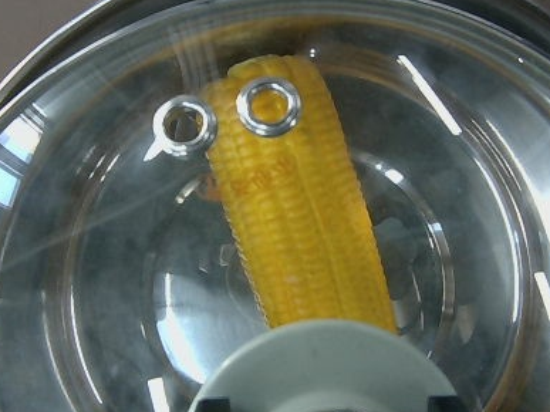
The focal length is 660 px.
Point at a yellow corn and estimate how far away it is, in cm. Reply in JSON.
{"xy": [290, 191], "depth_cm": 22.2}
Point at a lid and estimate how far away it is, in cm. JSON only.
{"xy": [71, 293], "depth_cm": 24.4}
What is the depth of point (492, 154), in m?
0.25
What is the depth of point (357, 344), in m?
0.16
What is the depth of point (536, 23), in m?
0.19
